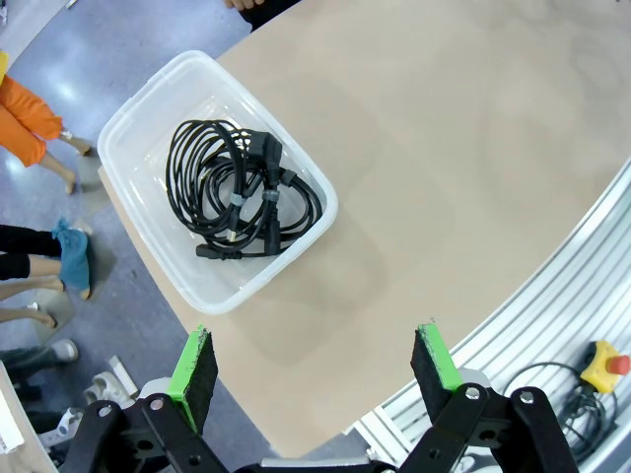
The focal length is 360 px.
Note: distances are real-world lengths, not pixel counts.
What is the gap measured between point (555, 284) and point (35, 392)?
8.047 ft

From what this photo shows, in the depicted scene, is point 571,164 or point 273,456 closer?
point 571,164

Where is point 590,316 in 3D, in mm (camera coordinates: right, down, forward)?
(536, 142, 540)

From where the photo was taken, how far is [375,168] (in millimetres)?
491

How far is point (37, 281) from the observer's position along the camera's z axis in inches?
54.73

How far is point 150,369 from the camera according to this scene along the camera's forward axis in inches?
56.03

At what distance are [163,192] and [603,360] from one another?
0.81 metres

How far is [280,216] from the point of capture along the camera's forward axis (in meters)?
0.50

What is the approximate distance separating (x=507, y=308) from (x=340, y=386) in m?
0.34

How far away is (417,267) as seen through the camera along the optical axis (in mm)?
465

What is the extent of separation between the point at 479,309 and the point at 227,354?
1.174 feet

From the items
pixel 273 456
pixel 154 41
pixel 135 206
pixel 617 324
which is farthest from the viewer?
pixel 154 41

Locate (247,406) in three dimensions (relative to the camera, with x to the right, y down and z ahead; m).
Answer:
(-0.095, 0.234, 0.475)

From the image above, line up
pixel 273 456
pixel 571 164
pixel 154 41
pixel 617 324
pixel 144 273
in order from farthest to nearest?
pixel 154 41, pixel 144 273, pixel 273 456, pixel 617 324, pixel 571 164

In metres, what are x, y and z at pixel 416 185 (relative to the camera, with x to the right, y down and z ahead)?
(0.142, -0.081, 0.479)

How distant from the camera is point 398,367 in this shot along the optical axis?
45.2 centimetres

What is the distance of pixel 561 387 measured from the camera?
0.53 m

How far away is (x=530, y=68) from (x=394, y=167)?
0.31 metres

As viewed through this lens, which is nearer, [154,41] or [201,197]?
[201,197]

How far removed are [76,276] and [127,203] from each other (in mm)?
1375

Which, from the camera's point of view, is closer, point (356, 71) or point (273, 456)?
point (356, 71)

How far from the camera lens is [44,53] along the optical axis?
192.3cm

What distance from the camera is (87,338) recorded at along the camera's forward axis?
4.924ft
